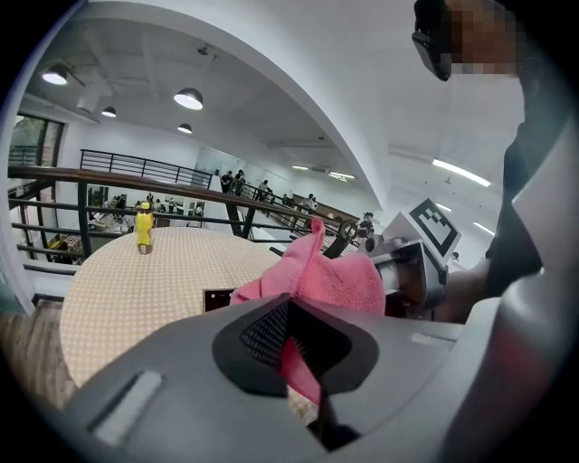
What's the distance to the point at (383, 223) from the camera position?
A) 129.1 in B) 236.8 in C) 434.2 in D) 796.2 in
B)
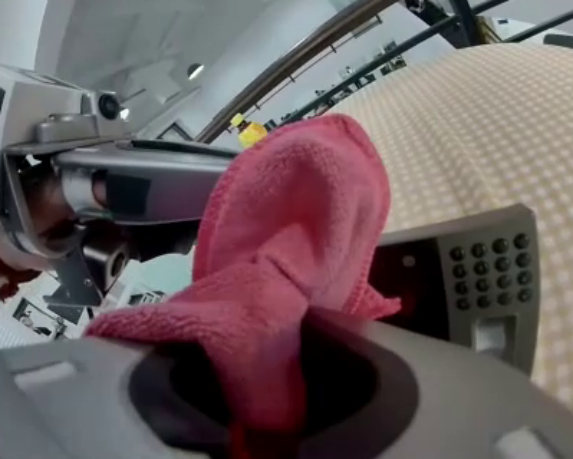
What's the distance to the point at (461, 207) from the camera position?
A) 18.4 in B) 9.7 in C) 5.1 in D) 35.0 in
B)
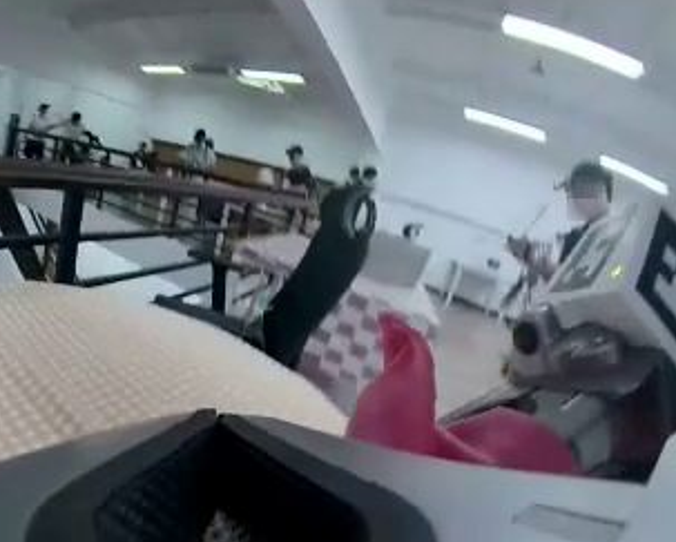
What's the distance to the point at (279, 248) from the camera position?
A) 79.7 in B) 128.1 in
A)
